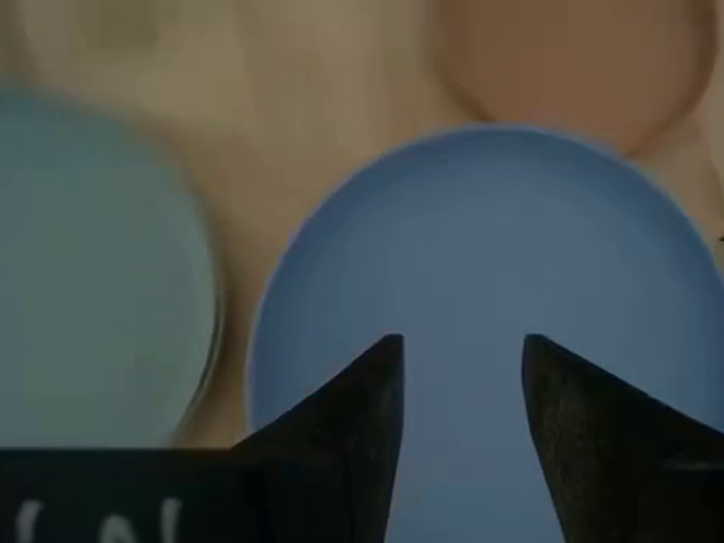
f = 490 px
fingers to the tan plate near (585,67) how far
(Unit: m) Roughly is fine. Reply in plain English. About 0.27 metres.
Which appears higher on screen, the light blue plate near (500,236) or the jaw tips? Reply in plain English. The light blue plate near (500,236) is higher in the shot.
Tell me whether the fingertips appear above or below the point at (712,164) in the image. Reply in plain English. In the image, the fingertips are below the point at (712,164).
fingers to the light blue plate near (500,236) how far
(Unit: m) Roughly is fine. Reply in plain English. About 0.13 metres.
